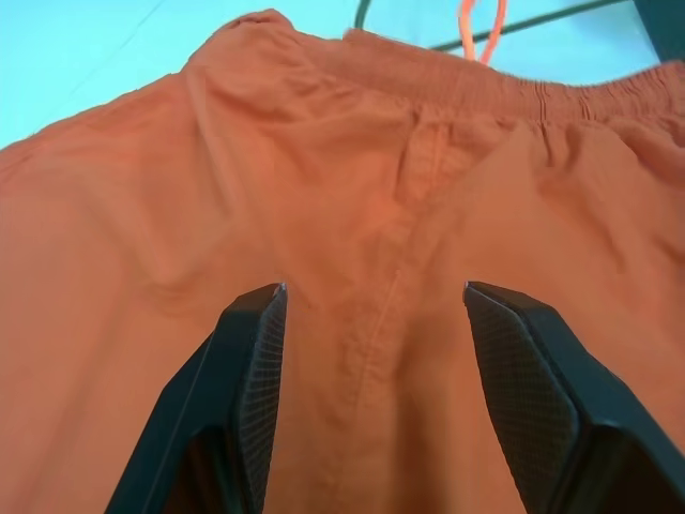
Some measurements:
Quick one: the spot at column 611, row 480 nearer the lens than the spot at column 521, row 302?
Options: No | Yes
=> Yes
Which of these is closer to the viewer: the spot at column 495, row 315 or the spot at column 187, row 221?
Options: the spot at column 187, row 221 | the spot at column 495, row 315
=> the spot at column 495, row 315
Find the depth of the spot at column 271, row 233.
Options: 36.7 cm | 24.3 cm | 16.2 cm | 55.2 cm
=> 16.2 cm
